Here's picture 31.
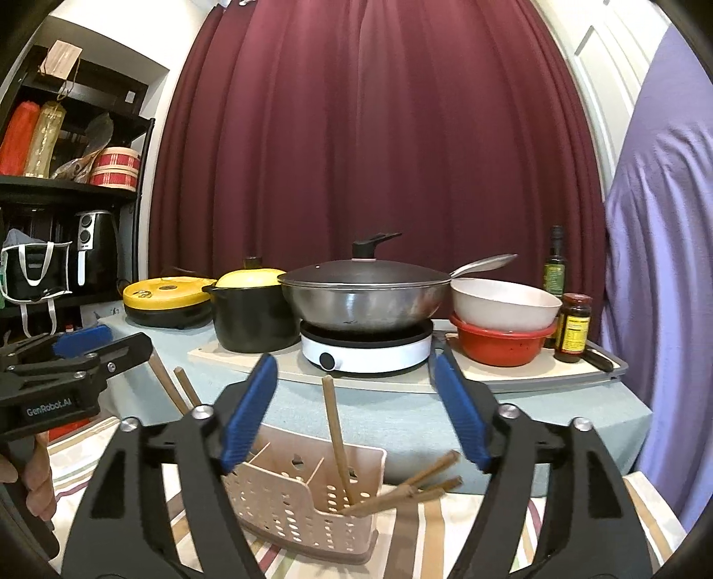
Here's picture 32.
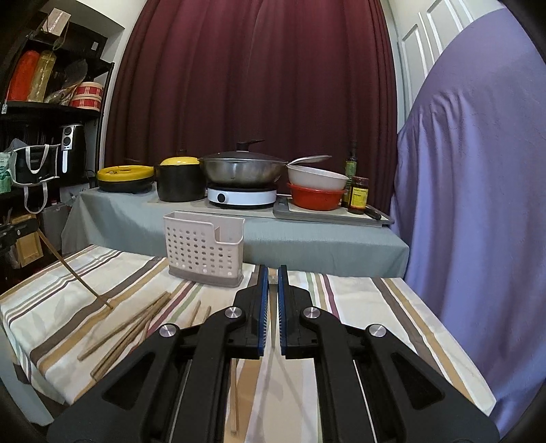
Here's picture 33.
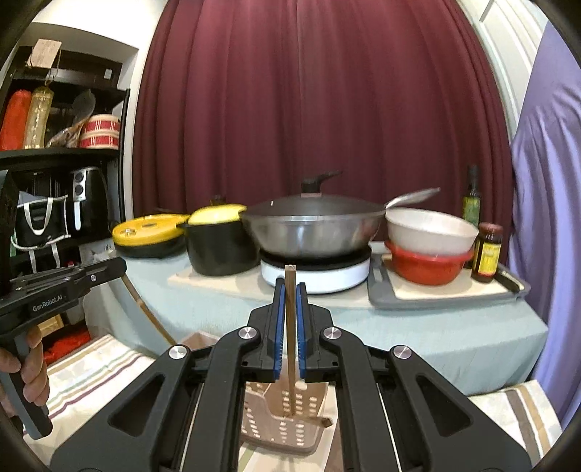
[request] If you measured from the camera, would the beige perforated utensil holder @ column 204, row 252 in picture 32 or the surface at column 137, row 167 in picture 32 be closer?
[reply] The beige perforated utensil holder @ column 204, row 252 in picture 32.
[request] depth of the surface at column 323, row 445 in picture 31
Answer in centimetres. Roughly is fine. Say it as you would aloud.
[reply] Twenty-three centimetres.
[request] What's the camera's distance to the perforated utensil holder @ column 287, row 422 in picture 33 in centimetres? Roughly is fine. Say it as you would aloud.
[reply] Seventeen centimetres.
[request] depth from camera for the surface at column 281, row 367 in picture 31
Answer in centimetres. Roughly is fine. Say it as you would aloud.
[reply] Forty-nine centimetres.
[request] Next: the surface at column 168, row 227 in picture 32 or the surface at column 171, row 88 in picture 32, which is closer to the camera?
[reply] The surface at column 168, row 227 in picture 32.
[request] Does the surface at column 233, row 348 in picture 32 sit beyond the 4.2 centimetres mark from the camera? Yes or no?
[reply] Yes.
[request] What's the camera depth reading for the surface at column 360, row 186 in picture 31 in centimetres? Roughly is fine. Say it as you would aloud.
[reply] Eighty-three centimetres.
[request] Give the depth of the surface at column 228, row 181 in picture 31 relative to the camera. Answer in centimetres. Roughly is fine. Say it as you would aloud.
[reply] Ninety-two centimetres.
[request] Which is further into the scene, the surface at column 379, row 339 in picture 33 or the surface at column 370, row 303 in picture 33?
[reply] The surface at column 370, row 303 in picture 33.
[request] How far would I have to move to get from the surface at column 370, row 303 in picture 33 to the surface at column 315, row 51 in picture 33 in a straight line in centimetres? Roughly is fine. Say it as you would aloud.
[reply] Eighty-nine centimetres.
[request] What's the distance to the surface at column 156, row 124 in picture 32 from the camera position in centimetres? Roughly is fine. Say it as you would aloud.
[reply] One hundred two centimetres.
